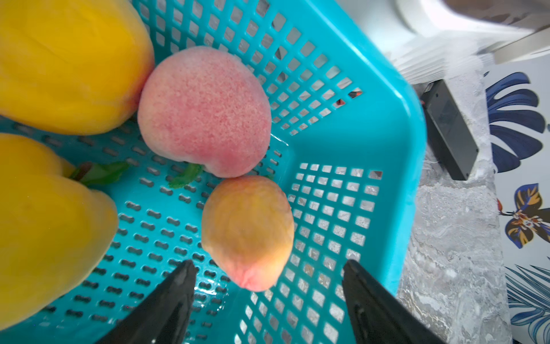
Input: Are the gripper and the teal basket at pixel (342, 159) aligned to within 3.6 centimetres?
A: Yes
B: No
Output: B: No
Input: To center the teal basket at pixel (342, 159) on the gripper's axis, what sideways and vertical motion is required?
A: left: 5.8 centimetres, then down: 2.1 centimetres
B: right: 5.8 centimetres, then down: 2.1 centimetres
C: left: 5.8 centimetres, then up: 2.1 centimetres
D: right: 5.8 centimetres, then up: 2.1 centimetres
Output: D: right: 5.8 centimetres, then up: 2.1 centimetres
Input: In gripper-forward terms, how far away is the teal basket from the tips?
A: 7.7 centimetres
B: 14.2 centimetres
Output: A: 7.7 centimetres
